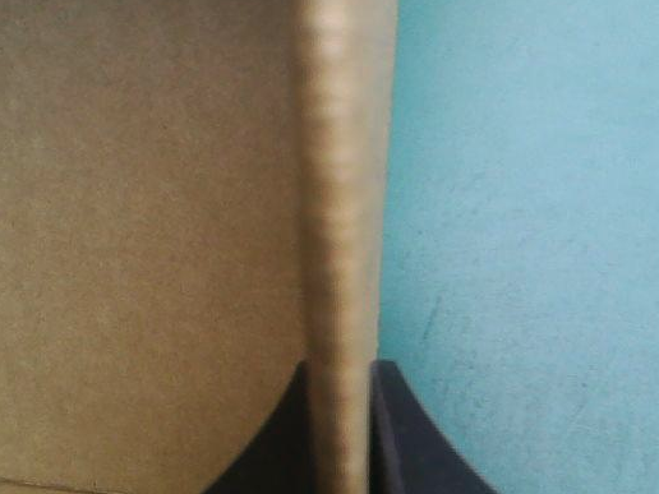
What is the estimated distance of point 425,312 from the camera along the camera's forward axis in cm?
34.5

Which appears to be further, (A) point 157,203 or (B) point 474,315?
(B) point 474,315

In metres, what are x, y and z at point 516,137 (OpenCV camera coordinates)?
(0.112, -0.066, 0.375)

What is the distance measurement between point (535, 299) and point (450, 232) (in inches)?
2.34

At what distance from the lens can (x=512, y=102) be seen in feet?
1.260

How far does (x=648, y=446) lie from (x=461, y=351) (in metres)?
0.096

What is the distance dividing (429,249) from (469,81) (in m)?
0.117

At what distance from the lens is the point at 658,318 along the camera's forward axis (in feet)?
1.059

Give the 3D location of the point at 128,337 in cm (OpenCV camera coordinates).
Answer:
(-5.6, 2.5, 17.9)

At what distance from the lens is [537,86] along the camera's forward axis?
385 millimetres

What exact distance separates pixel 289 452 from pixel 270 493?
0.033 ft

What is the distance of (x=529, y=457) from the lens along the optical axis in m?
0.308

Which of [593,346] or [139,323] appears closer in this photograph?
[139,323]

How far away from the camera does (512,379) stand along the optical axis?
0.323 metres

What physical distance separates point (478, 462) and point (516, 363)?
0.176ft

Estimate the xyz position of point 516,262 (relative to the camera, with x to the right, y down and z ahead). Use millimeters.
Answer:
(103, 8, 347)

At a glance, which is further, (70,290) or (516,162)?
(516,162)

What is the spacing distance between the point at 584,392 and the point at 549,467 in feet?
0.135

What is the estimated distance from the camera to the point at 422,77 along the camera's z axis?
0.402 m

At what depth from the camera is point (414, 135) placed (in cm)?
38.8

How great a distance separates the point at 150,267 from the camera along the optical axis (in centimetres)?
17.4
